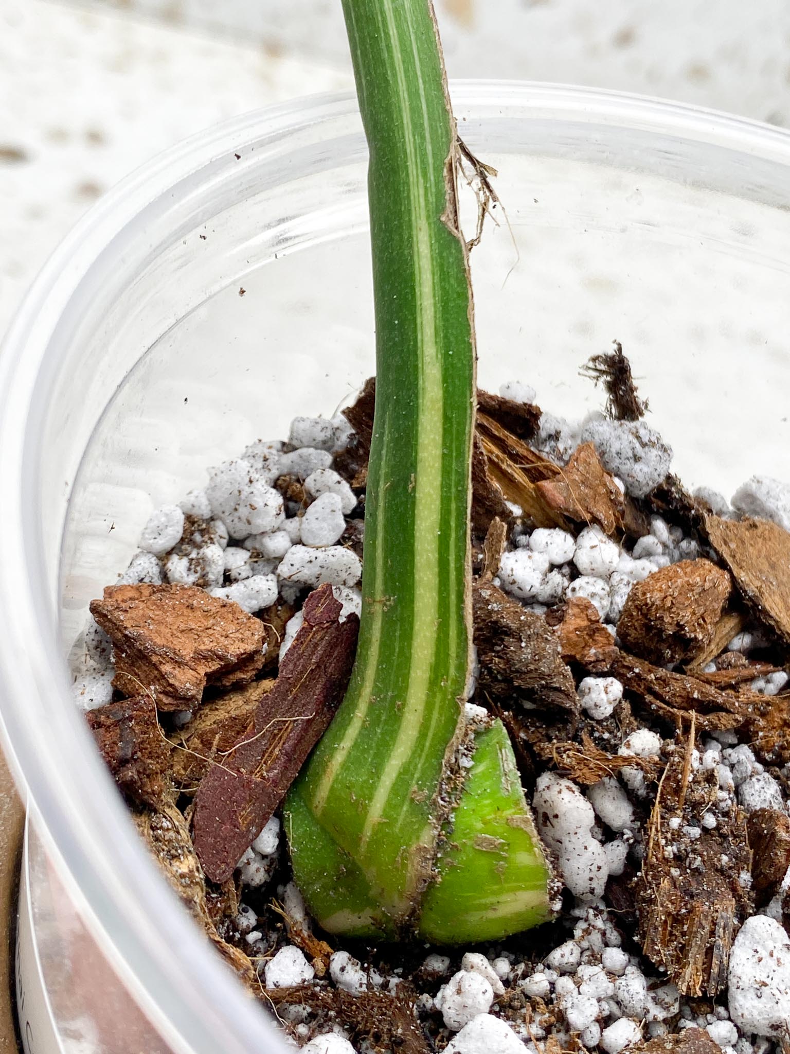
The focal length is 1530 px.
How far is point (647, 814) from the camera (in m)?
0.163
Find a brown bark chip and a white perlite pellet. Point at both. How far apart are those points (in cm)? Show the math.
Brown bark chip: pixel (275, 737), depth ≈ 15.5 cm
White perlite pellet: pixel (571, 835), depth ≈ 15.7 cm
Offset across the image ≈ 3.2 cm
Depth offset = 15.7 − 15.5 = 0.2 cm
Total distance = √(offset across the image² + depth offset²) = √(3.2² + 0.2²) = 3.2 cm
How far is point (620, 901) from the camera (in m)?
0.160
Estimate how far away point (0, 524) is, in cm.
13.4
